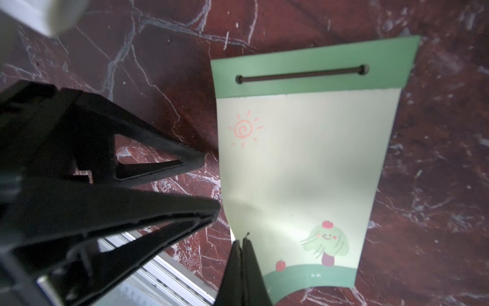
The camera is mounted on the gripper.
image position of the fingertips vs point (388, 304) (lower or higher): Higher.
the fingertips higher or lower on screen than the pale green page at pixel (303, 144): Lower.
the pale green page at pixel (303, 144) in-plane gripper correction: Right by 1.4 in, up by 1.8 in.
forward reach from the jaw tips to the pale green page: 1.2 in.
